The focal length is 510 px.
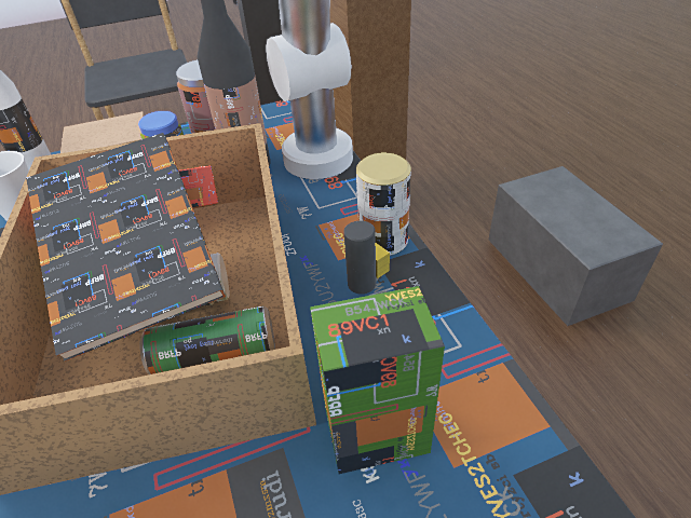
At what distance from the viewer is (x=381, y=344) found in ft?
1.210

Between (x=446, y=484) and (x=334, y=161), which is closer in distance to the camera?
(x=446, y=484)

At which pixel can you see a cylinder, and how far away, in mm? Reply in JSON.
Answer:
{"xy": [361, 256], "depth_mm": 585}

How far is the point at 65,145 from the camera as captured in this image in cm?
82.3

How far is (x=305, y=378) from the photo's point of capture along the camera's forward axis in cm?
45.0

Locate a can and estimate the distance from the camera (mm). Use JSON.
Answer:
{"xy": [384, 199], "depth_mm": 608}

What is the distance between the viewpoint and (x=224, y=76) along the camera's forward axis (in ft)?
2.339

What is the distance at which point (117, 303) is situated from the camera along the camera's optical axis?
498 millimetres

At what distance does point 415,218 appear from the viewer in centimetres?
213.5

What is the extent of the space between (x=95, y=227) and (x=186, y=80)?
35.7 centimetres

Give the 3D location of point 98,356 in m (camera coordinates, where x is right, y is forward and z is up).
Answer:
(-0.279, 0.580, -0.111)

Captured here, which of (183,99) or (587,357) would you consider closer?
(183,99)

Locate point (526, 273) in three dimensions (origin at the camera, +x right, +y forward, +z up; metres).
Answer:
(0.645, 1.827, -0.052)

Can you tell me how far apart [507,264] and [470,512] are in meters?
1.564

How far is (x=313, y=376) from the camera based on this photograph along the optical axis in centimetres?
54.9

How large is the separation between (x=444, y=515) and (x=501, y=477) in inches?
2.51

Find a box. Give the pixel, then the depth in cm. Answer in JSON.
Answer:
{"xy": [379, 376], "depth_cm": 37.4}

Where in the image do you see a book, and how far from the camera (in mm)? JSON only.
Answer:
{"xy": [118, 245], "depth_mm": 533}

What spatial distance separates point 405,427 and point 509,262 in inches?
62.61

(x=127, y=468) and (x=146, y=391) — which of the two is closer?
(x=146, y=391)

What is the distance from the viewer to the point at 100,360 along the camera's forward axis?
0.575m
